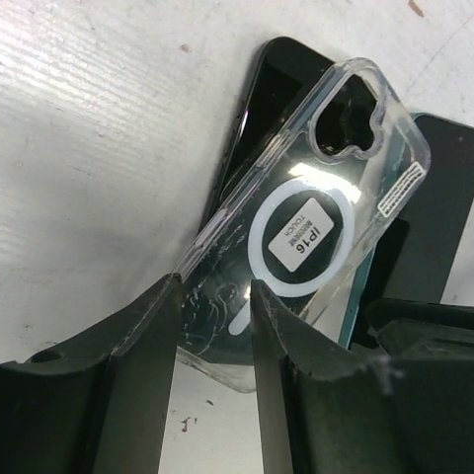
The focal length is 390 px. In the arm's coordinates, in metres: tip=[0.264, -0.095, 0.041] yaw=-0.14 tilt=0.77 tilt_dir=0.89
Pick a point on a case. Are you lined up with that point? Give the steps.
Case: at (302, 219)
Spot straight below the gripper: (199, 274)
Offset right in the image ≈ 0.047 m
Offset up in the image ≈ 0.021 m
Image right, in the arm's axes = (cos(yaw), sin(yaw)) = (cos(-0.14), sin(-0.14)) = (0.990, -0.140)
Image up, in the arm's axes = (-sin(yaw), cos(yaw)) = (0.140, 0.990)
Move = offset right × image right + offset up × image up = 0.047 × (0.990, -0.140) + 0.021 × (0.140, 0.990) = (0.049, 0.014) m
New position = tip + move = (0.264, -0.095) + (0.049, 0.014) = (0.313, -0.081) m
Length of the move = √(0.049² + 0.014²) = 0.051 m
Lined up (within 0.02 m)? 0.051 ≥ 0.02, so no
